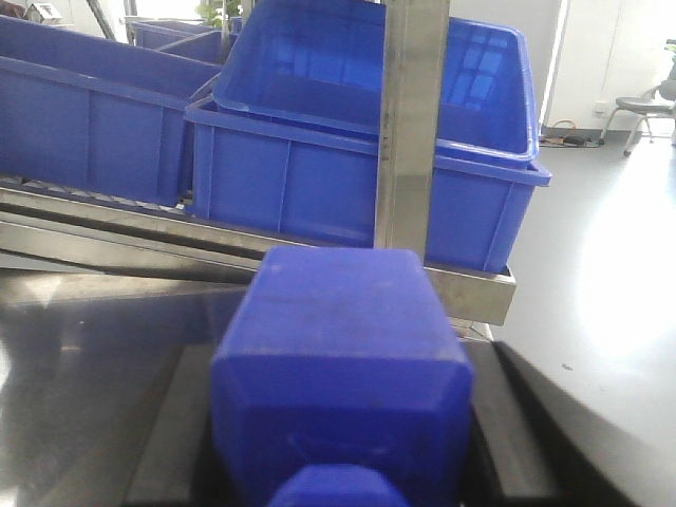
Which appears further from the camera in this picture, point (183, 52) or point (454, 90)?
point (183, 52)

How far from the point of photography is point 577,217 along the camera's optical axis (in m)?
3.001

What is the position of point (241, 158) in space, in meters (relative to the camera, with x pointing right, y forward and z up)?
(-0.126, 0.695, 0.102)

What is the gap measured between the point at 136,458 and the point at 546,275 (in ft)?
8.047

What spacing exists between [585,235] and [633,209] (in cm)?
60.5

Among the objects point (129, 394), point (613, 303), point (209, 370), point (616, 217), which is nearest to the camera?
point (209, 370)

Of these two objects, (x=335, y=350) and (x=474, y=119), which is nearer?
(x=335, y=350)

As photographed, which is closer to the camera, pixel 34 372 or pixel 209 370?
pixel 209 370

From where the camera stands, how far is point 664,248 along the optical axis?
2.618m

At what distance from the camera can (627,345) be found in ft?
6.050

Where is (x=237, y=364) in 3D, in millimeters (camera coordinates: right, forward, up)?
(-15, 78, -19)

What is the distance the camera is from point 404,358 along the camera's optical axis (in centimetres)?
7.8

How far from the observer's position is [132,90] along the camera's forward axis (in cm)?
71.0

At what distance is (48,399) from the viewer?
1.513ft

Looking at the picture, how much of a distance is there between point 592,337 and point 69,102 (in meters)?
1.818

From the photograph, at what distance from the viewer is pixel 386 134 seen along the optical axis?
59.5 centimetres

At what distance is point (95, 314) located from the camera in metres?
0.594

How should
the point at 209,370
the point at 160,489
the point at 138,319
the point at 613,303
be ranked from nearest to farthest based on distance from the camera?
the point at 160,489 < the point at 209,370 < the point at 138,319 < the point at 613,303

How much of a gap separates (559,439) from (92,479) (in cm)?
6.6

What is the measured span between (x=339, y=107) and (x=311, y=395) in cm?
91.2

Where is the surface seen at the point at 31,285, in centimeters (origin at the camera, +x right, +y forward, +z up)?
(-37.4, 64.8, -6.2)

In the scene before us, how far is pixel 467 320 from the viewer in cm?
73.5

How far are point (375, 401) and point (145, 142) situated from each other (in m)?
0.745
